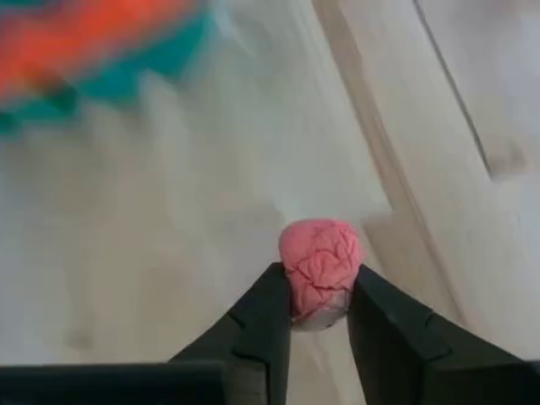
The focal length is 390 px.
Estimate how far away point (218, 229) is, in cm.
16.4
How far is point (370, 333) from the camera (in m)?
0.085
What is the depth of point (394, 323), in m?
0.072
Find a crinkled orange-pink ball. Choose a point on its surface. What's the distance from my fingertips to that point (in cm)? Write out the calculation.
Where the fingertips would meet: at (328, 281), depth ≈ 10.9 cm
Crinkled orange-pink ball: at (319, 244), depth ≈ 9.9 cm
Forward = object depth − fingertip depth = 9.9 − 10.9 = -1.0 cm
Right of the fingertips ≈ -0.3 cm
Down from the fingertips ≈ -1.1 cm
Total distance = √(forward² + right² + down²) = √((-1.0)² + (-0.3)² + (-1.1)²) = 1.5 cm
